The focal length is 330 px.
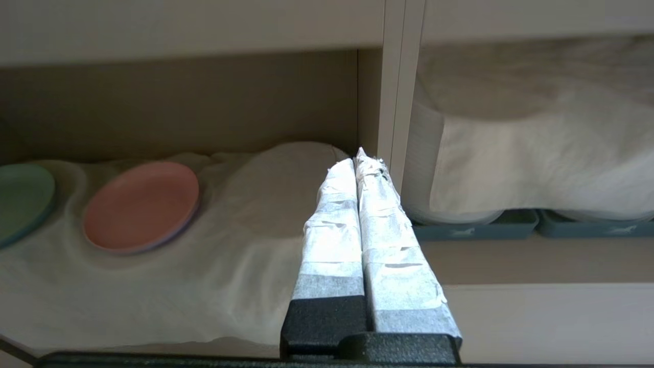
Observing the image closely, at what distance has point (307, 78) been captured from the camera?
63.2 centimetres

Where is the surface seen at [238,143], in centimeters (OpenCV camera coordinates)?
(-20.4, -9.2, 73.7)

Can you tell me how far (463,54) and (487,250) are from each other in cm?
32.2

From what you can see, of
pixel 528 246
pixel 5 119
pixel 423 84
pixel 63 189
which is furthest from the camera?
pixel 5 119

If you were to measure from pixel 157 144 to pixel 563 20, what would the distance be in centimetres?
75.0

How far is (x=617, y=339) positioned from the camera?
628mm

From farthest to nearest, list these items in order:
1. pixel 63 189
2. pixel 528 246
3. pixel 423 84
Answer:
pixel 63 189, pixel 528 246, pixel 423 84

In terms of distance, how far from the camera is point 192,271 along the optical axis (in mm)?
495

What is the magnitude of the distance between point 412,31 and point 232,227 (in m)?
0.400

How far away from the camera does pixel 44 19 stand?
239 millimetres

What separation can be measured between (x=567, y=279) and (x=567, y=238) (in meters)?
0.083

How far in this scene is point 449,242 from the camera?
1.851ft

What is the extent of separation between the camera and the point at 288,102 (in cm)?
66.9

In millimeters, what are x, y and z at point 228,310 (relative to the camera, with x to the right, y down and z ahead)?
(-163, 203, 530)

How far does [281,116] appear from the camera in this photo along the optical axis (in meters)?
0.689

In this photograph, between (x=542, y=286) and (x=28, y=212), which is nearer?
(x=542, y=286)

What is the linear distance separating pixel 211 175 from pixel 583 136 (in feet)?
1.951

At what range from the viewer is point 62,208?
58.6cm

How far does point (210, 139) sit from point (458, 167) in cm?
52.5

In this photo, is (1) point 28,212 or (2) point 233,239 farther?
(1) point 28,212

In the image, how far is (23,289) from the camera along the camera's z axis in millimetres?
510

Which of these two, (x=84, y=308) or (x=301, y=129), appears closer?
(x=84, y=308)

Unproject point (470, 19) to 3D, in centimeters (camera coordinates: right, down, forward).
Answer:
(10.5, -12.3, 24.2)
